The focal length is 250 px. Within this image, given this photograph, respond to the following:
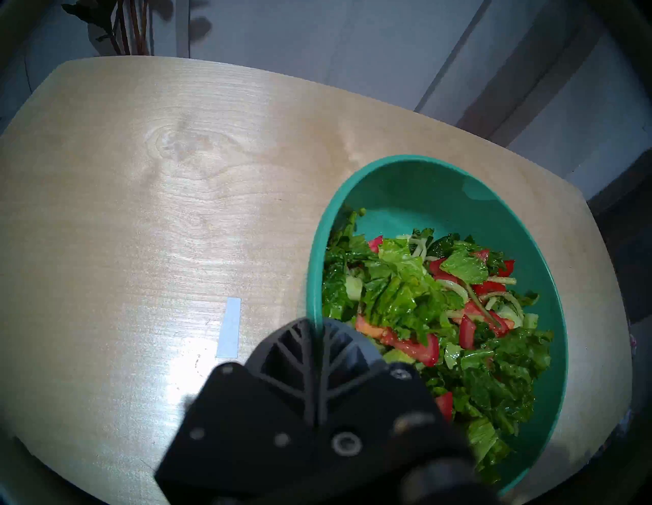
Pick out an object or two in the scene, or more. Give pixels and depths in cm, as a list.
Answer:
- salad (416, 304): 15.0 cm

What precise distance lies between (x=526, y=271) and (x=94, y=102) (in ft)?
1.63

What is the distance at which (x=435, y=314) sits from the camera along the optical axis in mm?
151

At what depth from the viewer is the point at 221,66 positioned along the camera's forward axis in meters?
0.32

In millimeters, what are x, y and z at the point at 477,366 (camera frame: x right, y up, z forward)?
(101, -74, 145)

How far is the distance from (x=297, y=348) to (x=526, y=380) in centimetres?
16.0

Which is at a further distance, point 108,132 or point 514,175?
point 514,175

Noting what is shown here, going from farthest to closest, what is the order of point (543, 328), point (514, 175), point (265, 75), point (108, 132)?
point (514, 175) > point (265, 75) > point (108, 132) > point (543, 328)

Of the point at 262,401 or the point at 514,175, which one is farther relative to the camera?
the point at 514,175

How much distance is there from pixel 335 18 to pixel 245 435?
1.56 m

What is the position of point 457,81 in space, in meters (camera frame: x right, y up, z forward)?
(0.831, 1.027, 1.326)

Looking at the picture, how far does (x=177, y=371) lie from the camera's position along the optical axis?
156mm

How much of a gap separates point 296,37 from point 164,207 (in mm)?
1416

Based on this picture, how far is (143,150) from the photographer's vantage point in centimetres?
22.3

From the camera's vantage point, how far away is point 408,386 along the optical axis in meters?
0.07

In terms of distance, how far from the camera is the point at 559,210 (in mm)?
428

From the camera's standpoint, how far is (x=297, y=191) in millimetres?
253

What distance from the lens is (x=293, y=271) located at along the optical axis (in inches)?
8.40
